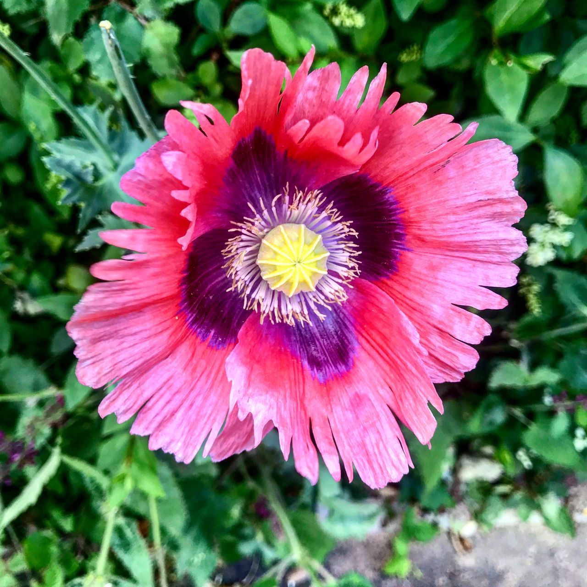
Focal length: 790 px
[request] From the camera, how far is the green leaf at pixel <93, 166>?
[reply] Somewhere near 20.3 centimeters.
[request] Measure the ruffled pink petal at pixel <454, 242> to the poppy flower head at pixel <301, 274>, straight line.
[reply] Just about 3.6 centimeters.
[request] Determine whether point <86, 155> is located at a distance greater than 45 centimeters from the camera. (Y/N)
[reply] N.
[request] What distance separates the ruffled pink petal at pixel <454, 242> from the camera?
[reply] About 17.5 centimeters from the camera.
